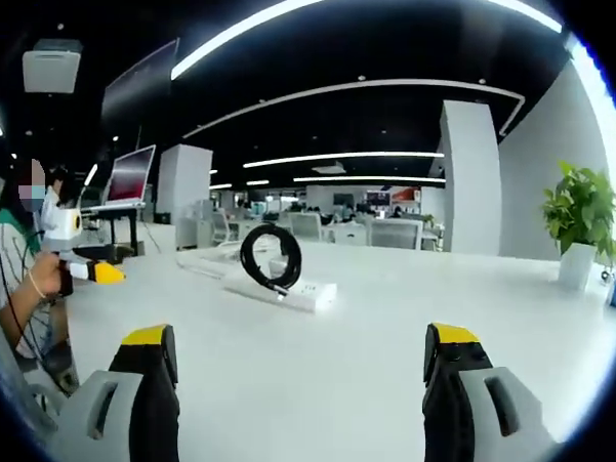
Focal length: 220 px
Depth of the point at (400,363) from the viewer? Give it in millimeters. Around 187 mm.
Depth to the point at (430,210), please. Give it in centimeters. 453.5 cm from the camera.
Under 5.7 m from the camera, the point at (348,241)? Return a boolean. true
